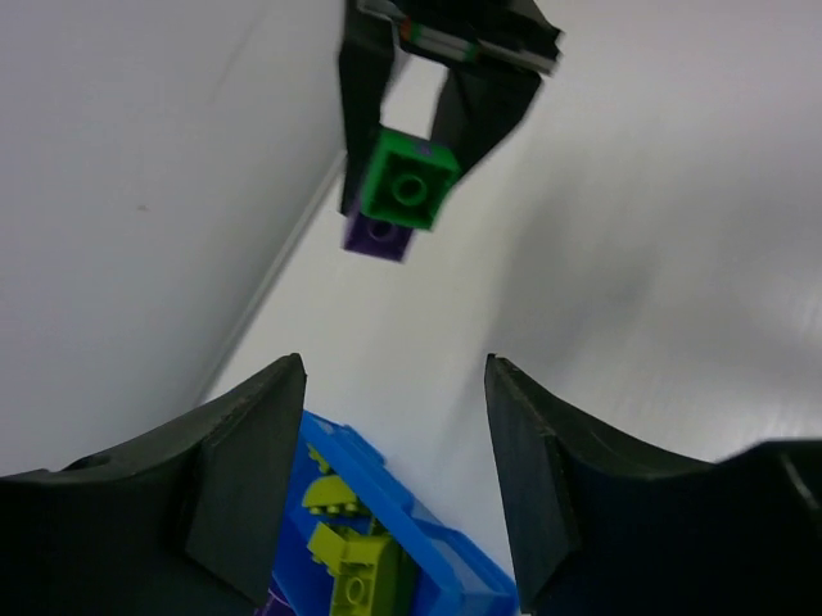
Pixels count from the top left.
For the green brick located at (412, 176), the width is 0.035 m.
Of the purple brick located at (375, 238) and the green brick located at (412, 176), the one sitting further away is the purple brick.
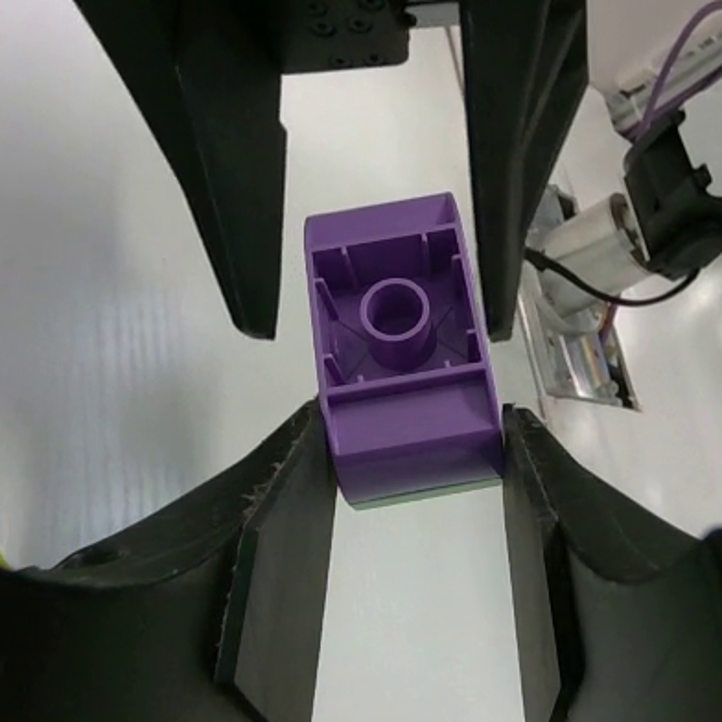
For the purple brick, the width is 0.032 m.
